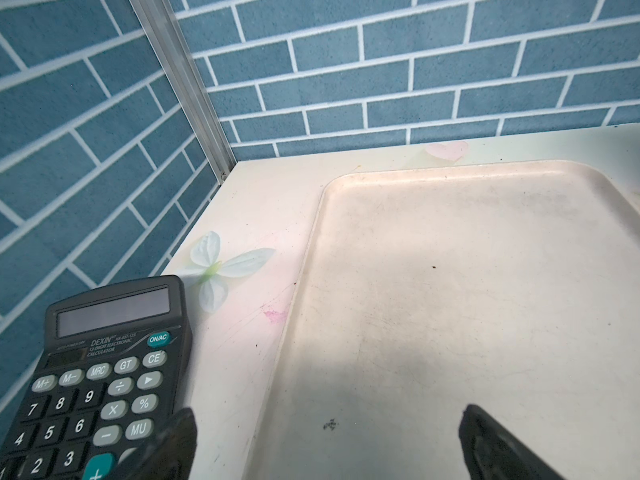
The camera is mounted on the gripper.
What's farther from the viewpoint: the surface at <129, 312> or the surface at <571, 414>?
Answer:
The surface at <129, 312>.
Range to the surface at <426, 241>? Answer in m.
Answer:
0.250 meters.
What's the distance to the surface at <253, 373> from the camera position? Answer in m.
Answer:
0.196 meters.
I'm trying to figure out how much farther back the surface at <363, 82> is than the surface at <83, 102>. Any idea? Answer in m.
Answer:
0.090 meters.
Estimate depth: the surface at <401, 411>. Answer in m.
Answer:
0.157 meters.
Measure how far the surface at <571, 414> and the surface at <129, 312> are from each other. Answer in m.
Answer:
0.307 meters.
